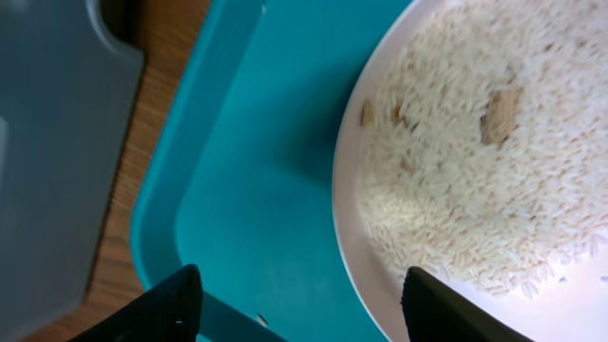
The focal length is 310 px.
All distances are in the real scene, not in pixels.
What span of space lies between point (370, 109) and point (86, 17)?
11.6 centimetres

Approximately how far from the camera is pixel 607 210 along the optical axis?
0.383 ft

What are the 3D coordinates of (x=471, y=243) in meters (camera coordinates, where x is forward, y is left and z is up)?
(0.126, -0.070, -0.031)

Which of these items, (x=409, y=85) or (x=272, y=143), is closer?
(x=409, y=85)

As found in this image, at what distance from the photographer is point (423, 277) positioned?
0.083 metres

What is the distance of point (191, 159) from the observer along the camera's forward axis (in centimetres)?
15.0

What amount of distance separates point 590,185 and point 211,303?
6.79 inches

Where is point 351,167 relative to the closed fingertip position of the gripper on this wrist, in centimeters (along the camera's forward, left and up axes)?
(3.4, -2.1, 3.6)

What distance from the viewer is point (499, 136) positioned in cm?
11.8

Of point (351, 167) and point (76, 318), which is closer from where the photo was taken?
point (351, 167)

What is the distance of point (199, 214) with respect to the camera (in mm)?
157

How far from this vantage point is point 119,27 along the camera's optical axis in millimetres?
150

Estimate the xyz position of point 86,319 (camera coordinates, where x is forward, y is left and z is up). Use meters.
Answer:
(0.187, 0.131, -0.092)

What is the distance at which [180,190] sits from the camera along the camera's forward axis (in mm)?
154

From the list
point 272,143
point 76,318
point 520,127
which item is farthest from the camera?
point 76,318

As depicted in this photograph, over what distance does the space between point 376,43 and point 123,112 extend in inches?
4.92

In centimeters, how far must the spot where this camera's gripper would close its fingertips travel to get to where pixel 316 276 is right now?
5.7

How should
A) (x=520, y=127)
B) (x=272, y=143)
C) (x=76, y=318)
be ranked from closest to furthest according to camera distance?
(x=520, y=127), (x=272, y=143), (x=76, y=318)

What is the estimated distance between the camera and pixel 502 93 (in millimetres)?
116

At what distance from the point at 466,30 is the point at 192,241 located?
0.510ft

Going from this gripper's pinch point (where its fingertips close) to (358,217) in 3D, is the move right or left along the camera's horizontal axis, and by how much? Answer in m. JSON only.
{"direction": "right", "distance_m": 0.025}

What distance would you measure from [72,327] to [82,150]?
0.125m

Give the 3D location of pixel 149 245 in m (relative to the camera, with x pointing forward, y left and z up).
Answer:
(0.151, 0.075, -0.037)

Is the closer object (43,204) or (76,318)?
(43,204)

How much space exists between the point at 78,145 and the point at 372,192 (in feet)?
0.435

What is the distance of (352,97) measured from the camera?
125 millimetres

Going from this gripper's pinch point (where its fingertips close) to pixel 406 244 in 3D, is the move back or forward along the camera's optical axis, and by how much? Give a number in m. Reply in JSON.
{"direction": "forward", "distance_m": 0.037}
